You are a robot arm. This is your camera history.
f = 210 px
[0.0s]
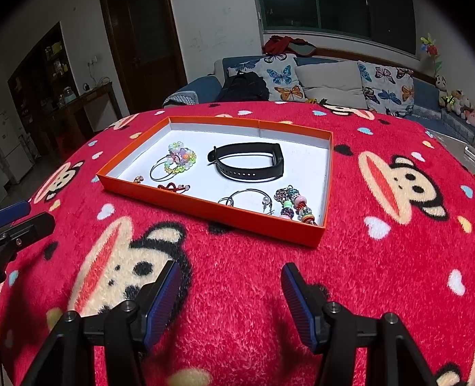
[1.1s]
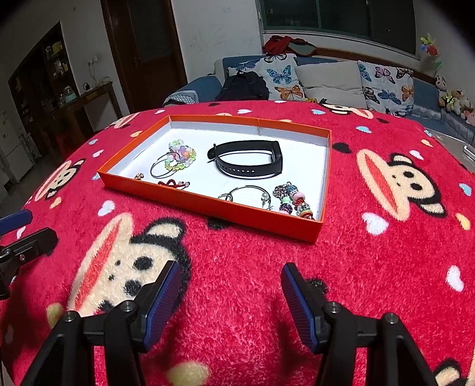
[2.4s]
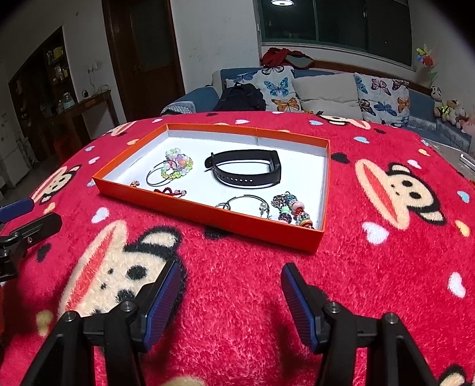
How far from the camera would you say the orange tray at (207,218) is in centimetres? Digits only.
19.4
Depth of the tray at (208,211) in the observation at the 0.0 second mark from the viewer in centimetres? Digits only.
19.7
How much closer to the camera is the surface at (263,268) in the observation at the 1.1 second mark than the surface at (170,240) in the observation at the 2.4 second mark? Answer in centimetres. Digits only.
2.7
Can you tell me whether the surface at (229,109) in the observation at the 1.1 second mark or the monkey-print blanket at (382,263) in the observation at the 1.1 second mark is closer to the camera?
monkey-print blanket at (382,263) in the observation at the 1.1 second mark
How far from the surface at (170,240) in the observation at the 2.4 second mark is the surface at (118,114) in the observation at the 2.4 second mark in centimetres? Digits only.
268.9
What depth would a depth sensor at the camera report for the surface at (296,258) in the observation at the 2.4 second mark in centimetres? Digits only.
16.9
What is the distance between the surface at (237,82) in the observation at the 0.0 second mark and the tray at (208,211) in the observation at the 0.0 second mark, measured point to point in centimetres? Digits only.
149.8
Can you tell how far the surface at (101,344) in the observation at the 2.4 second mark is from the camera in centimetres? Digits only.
5.3
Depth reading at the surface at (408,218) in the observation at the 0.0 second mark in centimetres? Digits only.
18.1
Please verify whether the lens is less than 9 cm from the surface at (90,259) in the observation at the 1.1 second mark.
No.
